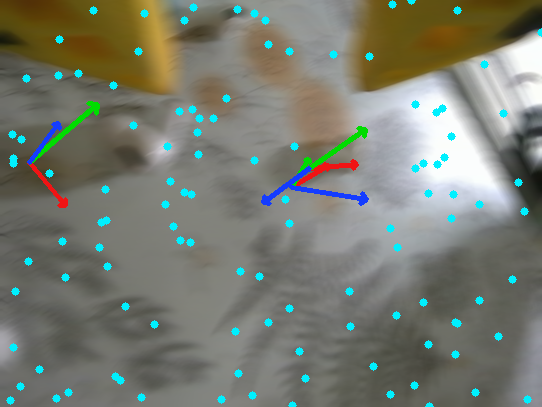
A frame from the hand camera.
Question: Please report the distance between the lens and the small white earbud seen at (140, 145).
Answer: 113 millimetres

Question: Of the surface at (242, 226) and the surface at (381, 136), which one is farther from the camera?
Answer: the surface at (381, 136)

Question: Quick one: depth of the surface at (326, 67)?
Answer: 173 millimetres

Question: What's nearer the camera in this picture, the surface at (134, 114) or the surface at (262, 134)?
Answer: the surface at (134, 114)

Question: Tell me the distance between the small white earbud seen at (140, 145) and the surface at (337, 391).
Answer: 145 millimetres

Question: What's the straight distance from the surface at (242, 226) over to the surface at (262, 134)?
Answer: 42 millimetres

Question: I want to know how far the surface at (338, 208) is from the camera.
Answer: 170 millimetres

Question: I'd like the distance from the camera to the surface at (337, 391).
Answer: 161 millimetres

